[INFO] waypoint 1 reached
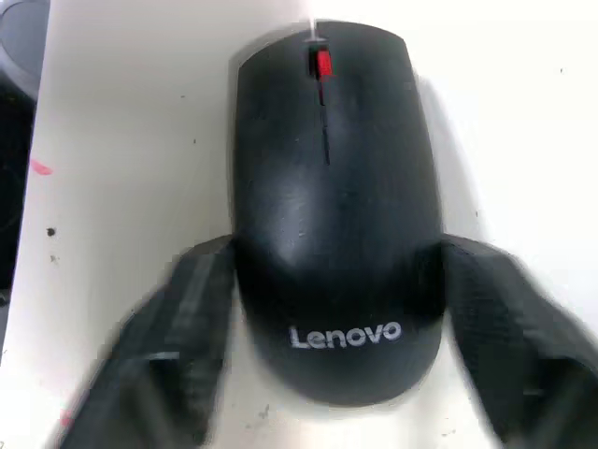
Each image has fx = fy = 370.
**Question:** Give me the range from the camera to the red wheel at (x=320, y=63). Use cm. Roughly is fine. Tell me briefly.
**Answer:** 10 centimeters, roughly.

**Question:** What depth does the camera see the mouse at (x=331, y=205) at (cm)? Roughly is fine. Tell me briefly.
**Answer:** Looks like 9 centimeters.

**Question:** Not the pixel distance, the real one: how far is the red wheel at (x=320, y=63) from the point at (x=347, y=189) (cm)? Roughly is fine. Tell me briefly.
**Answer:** My estimate is 4 centimeters.

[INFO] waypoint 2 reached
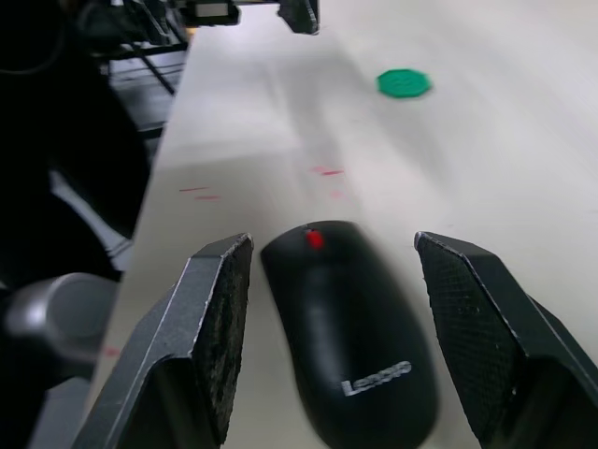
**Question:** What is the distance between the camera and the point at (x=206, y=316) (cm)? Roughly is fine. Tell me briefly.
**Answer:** Looks like 6 centimeters.

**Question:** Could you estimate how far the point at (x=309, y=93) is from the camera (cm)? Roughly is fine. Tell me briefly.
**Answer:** The point at (x=309, y=93) sits about 33 centimeters away.

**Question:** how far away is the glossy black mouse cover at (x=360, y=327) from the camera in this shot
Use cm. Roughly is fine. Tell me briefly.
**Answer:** Approximately 15 centimeters.

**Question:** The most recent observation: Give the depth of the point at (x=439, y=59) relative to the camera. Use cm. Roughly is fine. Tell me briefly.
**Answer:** I'd say 35 centimeters.

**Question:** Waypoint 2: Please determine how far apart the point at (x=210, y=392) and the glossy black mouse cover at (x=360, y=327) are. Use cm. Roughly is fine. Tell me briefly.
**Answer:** Somewhere around 10 centimeters.

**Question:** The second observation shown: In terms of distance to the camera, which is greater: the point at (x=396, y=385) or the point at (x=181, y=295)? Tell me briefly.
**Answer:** The point at (x=396, y=385) is further.

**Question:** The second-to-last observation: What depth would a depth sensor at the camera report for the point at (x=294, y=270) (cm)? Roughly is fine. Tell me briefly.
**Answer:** I'd estimate 8 centimeters.

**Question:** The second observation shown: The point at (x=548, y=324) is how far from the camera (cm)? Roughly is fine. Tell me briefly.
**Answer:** 6 centimeters or so.

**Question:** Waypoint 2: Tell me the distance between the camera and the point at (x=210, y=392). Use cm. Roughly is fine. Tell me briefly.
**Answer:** Approximately 6 centimeters.

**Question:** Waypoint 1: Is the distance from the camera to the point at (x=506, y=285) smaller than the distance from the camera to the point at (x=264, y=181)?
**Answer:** Yes

